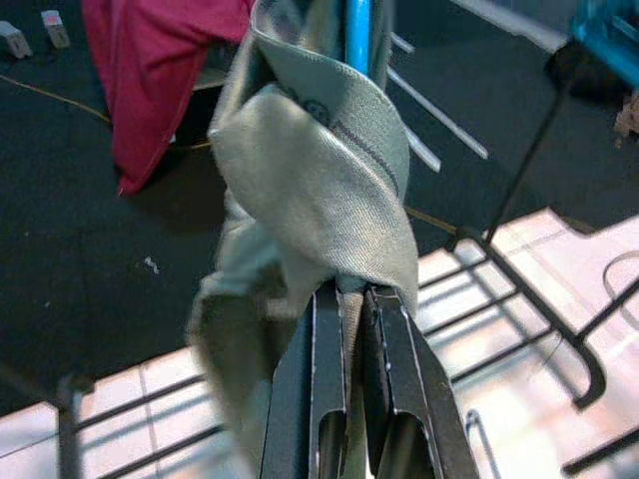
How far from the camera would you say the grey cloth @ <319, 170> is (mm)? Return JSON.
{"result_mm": 93}
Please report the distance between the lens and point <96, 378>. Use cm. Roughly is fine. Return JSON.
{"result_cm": 84}
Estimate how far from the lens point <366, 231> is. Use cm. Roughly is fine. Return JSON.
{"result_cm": 9}
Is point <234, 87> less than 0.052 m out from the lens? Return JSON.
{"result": false}
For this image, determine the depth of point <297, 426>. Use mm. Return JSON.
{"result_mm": 65}
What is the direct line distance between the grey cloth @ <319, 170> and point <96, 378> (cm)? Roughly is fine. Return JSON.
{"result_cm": 93}
